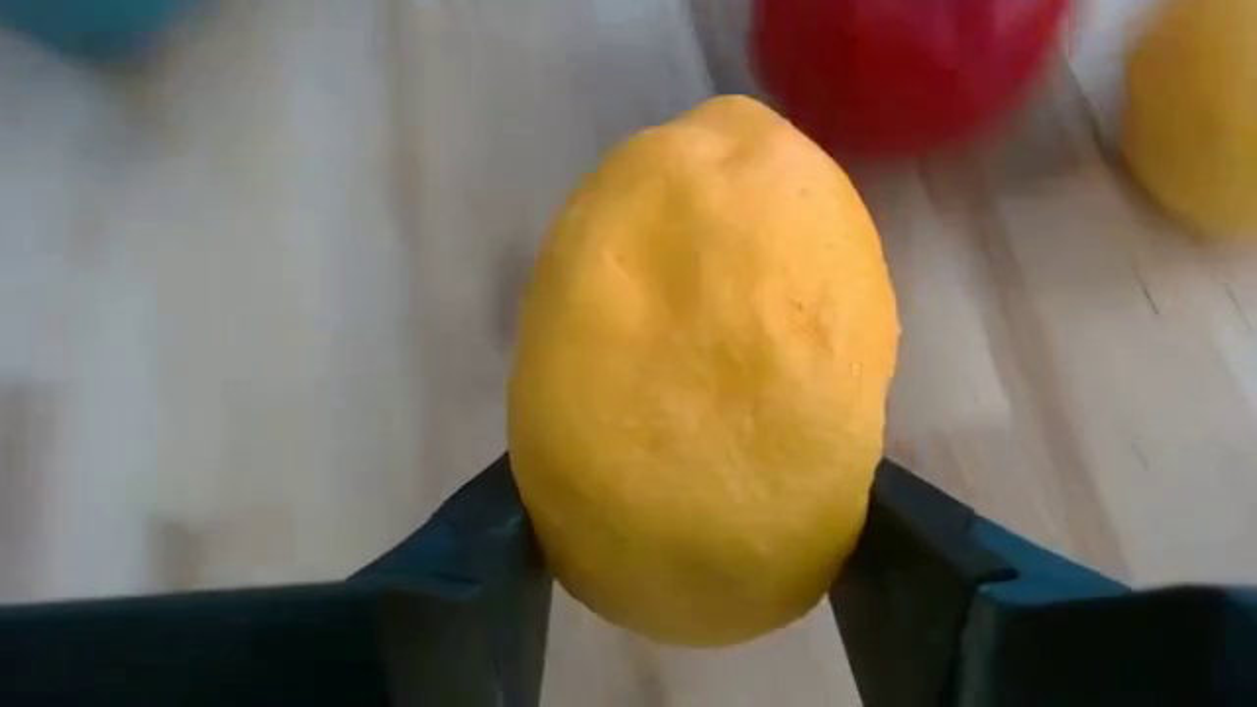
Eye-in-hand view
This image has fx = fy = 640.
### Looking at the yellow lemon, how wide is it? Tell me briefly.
The yellow lemon measures 0.046 meters across.

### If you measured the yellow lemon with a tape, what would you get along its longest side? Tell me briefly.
The physical length of the yellow lemon comes to roughly 0.073 meters.

